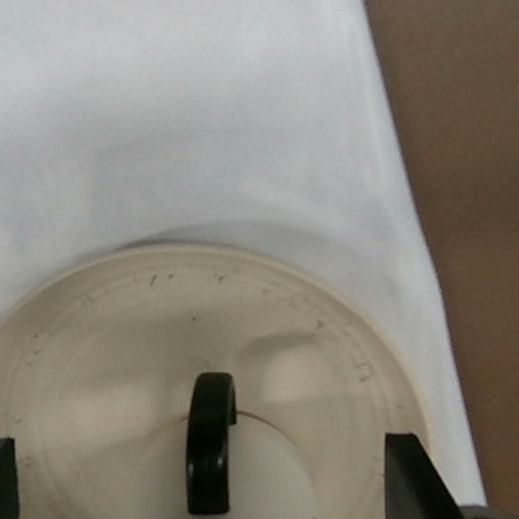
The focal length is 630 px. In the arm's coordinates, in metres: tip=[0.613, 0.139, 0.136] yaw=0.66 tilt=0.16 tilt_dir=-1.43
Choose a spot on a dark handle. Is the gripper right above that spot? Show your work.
Dark handle: at (208, 442)
Where the gripper would land: (237, 281)
Offset right in the picture ≈ -0.007 m
Offset up in the picture ≈ -0.040 m
Picture right, in the arm's axes = (cos(yaw), sin(yaw)) = (cos(0.66), sin(0.66)) = (0.790, 0.613)
Picture up, in the arm's axes = (-sin(yaw), cos(yaw)) = (-0.613, 0.790)
Move = offset right * picture right + offset up * picture up = -0.007 * (0.790, 0.613) + (-0.040) * (-0.613, 0.790) = (0.019, -0.036) m
Goal = tip + move = (0.613, 0.139) + (0.019, -0.036) = (0.632, 0.103) m
Distance to move = sqrt(0.019^2 + (-0.036)^2) = 0.041 m
Lined up (within 0.02 m)? 0.041 >= 0.02, so no
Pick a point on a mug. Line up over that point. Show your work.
Mug: at (255, 518)
Where the gripper would land: (237, 281)
Offset right in the picture ≈ 0.011 m
Offset up in the picture ≈ -0.071 m
Picture right, in the arm's axes = (cos(yaw), sin(yaw)) = (cos(0.66), sin(0.66)) = (0.790, 0.613)
Picture up, in the arm's axes = (-sin(yaw), cos(yaw)) = (-0.613, 0.790)
Move = offset right * picture right + offset up * picture up = 0.011 * (0.790, 0.613) + (-0.071) * (-0.613, 0.790) = (0.052, -0.049) m
Goal = tip + move = (0.613, 0.139) + (0.052, -0.049) = (0.665, 0.090) m
Distance to move = sqrt(0.052^2 + (-0.049)^2) = 0.071 m
Already lined up (within 0.02 m)? 0.071 >= 0.02, so no
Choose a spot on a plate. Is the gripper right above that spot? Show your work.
Plate: at (94, 363)
Where the gripper would land: (237, 281)
Offset right in the picture ≈ -0.071 m
Offset up in the picture ≈ -0.044 m
Picture right, in the arm's axes = (cos(yaw), sin(yaw)) = (cos(0.66), sin(0.66)) = (0.790, 0.613)
Picture up, in the arm's axes = (-sin(yaw), cos(yaw)) = (-0.613, 0.790)
Move = offset right * picture right + offset up * picture up = -0.071 * (0.790, 0.613) + (-0.044) * (-0.613, 0.790) = (-0.029, -0.078) m
Goal = tip + move = (0.613, 0.139) + (-0.029, -0.078) = (0.584, 0.061) m
Distance to move = sqrt((-0.029)^2 + (-0.078)^2) = 0.083 m
Lined up (within 0.02 m)? 0.083 >= 0.02, so no
